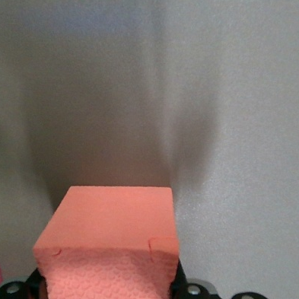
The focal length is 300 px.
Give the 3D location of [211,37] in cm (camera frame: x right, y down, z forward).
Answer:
(3.0, -5.5, 14.8)

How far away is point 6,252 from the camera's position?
0.188 meters

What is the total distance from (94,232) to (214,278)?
10.3 cm

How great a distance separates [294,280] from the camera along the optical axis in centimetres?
18.8

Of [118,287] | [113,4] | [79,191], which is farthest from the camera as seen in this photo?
[79,191]

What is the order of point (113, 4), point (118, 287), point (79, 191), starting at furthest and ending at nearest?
point (79, 191), point (113, 4), point (118, 287)

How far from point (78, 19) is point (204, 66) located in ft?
0.219

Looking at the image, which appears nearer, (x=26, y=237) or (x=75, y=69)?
(x=75, y=69)

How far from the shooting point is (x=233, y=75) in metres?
0.153

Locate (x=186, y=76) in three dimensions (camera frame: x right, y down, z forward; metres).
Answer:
(0.019, -0.037, 0.153)

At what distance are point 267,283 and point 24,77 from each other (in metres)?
0.193

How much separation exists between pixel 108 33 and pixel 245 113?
8.2 centimetres

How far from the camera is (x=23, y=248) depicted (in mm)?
186

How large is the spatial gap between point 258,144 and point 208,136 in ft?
0.091

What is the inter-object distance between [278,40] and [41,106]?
126mm

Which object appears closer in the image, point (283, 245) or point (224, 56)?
point (224, 56)

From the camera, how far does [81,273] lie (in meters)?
0.120

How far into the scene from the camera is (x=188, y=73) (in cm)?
15.3

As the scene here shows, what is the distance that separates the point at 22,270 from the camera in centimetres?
19.2

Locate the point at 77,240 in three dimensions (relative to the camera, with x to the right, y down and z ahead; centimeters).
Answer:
(-3.0, 3.8, 12.1)

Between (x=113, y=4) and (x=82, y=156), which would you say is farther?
(x=82, y=156)

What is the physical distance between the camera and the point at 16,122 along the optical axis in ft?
0.531

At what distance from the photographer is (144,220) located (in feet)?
0.453
